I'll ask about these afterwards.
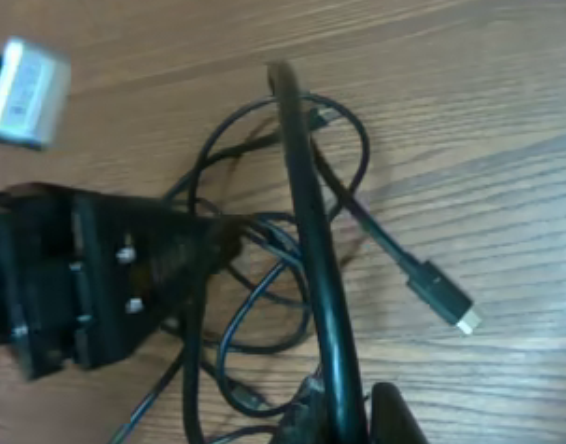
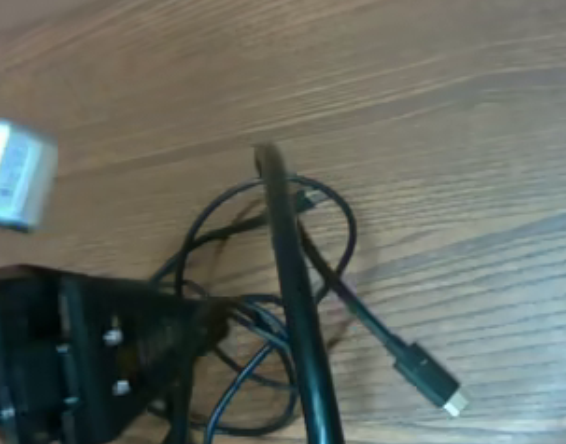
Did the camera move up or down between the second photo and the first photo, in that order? down
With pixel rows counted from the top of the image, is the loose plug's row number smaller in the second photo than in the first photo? no
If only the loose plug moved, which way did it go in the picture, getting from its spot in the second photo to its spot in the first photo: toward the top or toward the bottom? toward the top
